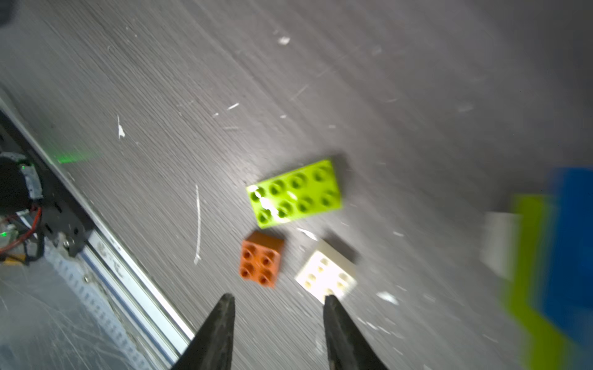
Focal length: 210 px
The side-to-side move that centers the gripper on the orange square at (262,264) is 3 centimetres left.
To bring the tool in line with the white square at (327,275), nudge it right.
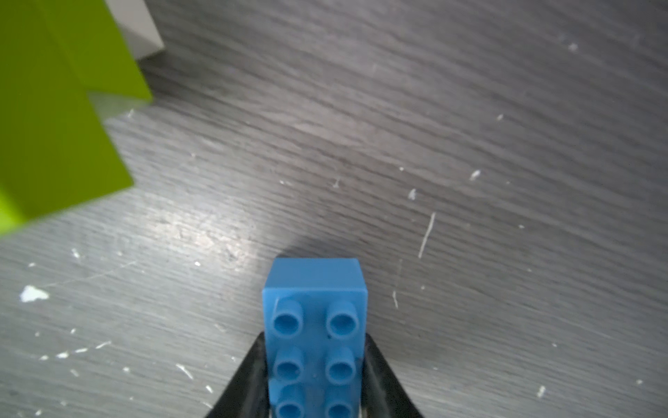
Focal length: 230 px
The side-to-side move that centers the gripper on the separate blue oblong brick at (313,279) is 1 centimetre left.
